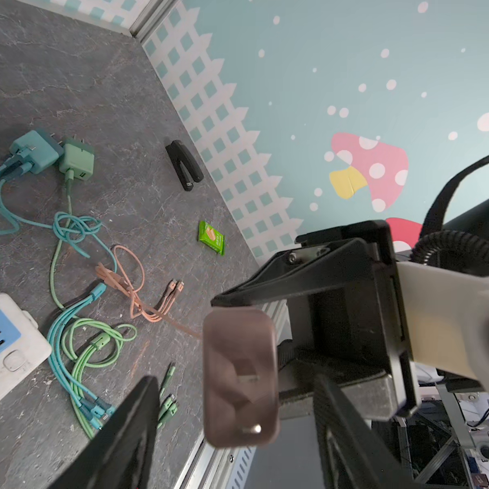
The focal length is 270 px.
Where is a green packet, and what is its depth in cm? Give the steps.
Position in the image: (209, 235)
Opposite edges: (199, 228), (224, 247)
Size in pixels = sqrt((224 - 199)^2 + (247 - 228)^2) = 31 px
Real size ≈ 7.4 cm
Depth = focal length * real size / size in pixels = 270 * 7.4 / 31 = 64.5 cm
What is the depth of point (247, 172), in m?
0.738
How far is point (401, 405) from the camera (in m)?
0.147
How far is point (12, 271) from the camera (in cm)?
30.9
